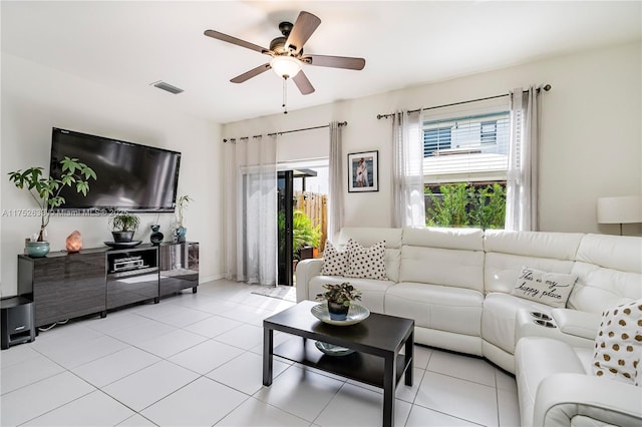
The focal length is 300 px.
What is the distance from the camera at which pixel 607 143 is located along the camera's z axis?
2816 mm

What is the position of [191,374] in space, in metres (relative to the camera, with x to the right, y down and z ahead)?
(-0.97, 1.20, 2.22)

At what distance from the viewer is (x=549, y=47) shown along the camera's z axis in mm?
2801

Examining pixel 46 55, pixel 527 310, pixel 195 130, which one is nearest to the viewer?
pixel 527 310

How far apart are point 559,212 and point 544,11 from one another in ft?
6.06

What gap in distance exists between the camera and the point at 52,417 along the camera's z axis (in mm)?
1740

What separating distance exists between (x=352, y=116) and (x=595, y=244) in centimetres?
296

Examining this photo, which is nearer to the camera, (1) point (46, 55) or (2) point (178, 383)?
(2) point (178, 383)

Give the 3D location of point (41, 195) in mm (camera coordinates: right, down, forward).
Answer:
(-2722, -171, 2896)

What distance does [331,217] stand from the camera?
4184mm

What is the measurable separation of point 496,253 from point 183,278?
13.0 feet

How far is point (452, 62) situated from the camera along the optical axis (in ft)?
10.2

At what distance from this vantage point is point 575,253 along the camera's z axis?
101 inches

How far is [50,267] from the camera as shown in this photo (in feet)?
9.55

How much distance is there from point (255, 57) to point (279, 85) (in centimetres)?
70

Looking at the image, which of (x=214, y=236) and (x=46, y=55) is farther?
(x=214, y=236)

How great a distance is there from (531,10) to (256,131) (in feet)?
12.7

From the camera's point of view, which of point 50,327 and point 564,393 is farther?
point 50,327

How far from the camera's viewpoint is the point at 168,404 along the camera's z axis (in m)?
1.87

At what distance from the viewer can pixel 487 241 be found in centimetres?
301

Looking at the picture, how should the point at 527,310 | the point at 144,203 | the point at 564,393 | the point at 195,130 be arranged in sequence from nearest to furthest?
the point at 564,393
the point at 527,310
the point at 144,203
the point at 195,130

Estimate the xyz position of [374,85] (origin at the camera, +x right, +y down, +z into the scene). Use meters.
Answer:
(0.66, -1.58, 3.68)

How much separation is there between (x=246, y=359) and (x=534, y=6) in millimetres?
3543
